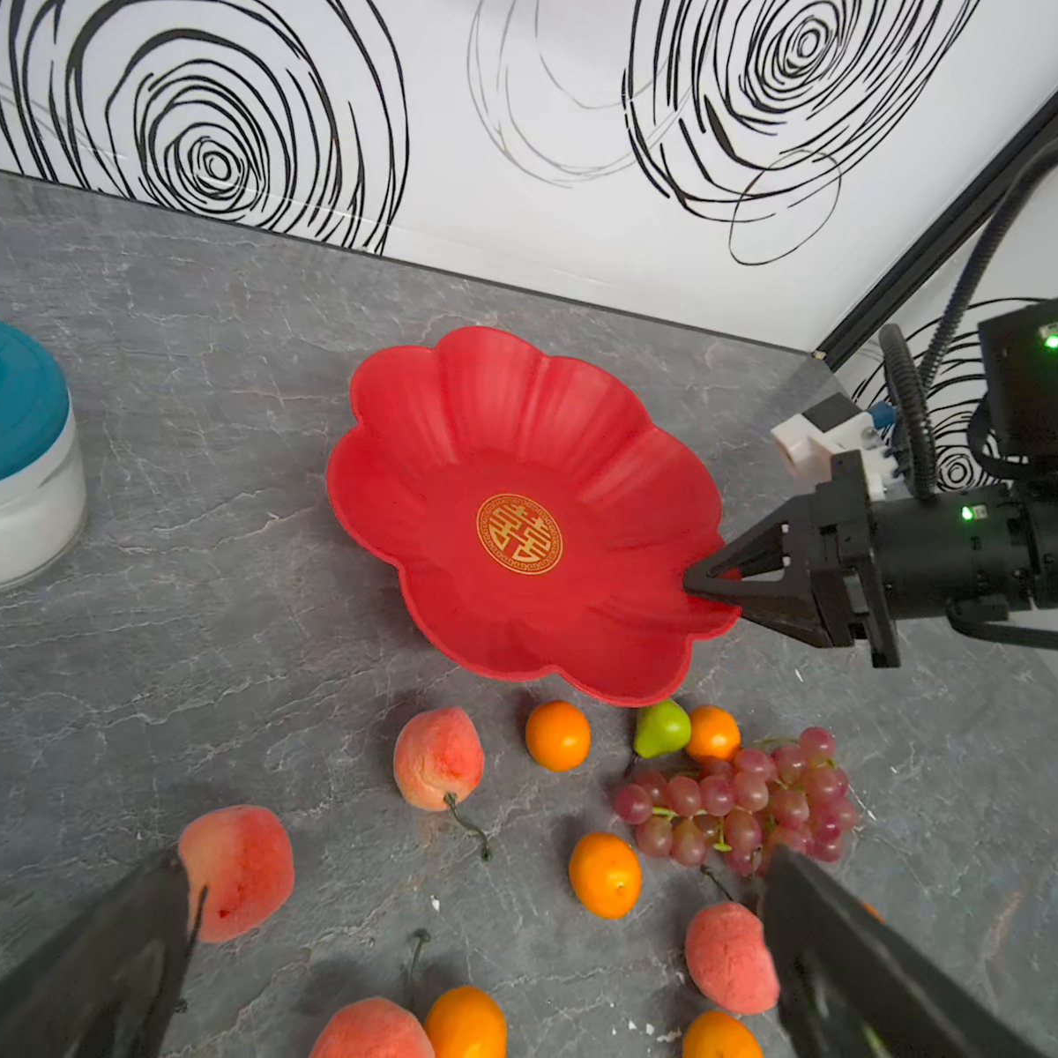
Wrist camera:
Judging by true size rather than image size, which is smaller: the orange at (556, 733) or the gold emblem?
the orange

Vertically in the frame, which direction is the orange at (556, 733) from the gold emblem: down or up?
down

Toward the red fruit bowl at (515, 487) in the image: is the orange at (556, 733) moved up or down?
up

